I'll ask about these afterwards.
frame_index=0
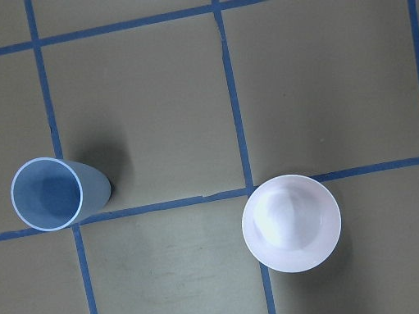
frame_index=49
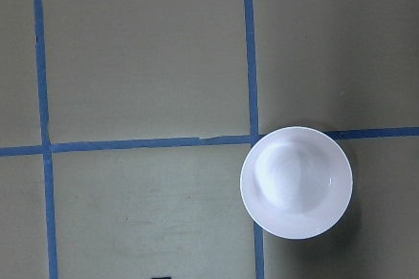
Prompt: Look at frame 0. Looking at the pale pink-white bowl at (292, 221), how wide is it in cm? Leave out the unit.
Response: 12.3

